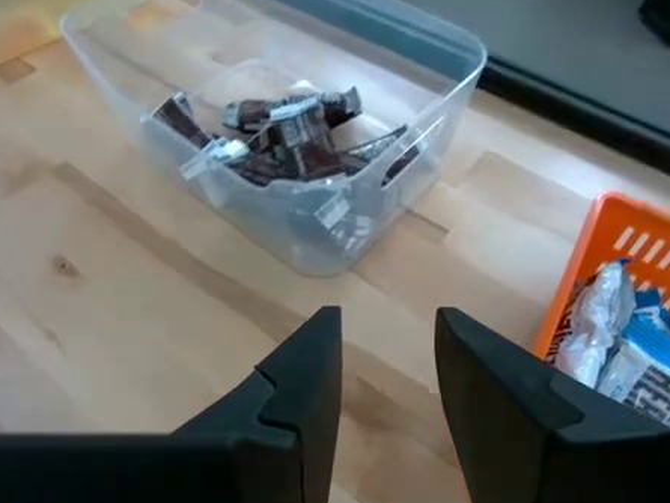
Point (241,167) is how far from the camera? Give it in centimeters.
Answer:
The depth is 26.1 cm.
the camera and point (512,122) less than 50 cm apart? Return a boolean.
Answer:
true
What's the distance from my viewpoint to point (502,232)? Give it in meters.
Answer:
That's 0.279 m.
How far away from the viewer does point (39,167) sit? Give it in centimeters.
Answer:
I'd estimate 30.9 cm.
